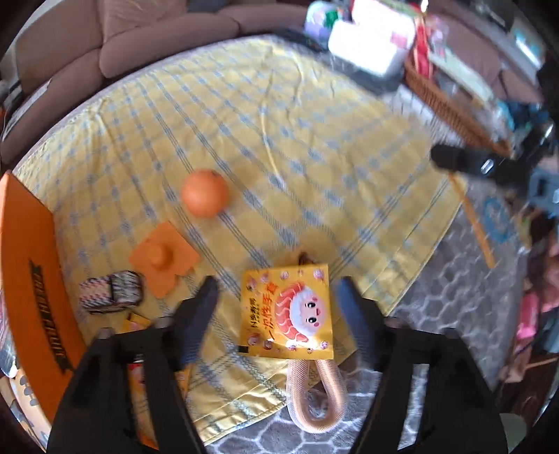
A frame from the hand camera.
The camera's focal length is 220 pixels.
### If I drew a straight line from the yellow snack packet located at (287,311) to the small patterned box located at (112,290), how long would it be (inches)?
5.2

### For a 2 in opening, is the orange ball narrow enough? True or false?
True.

### Find the distance between the yellow snack packet and the camera. (Unit: inches)
4.9

### Checking: how far is the knob located at (162,260) from the orange ball located at (205,192) (inches)?
2.5

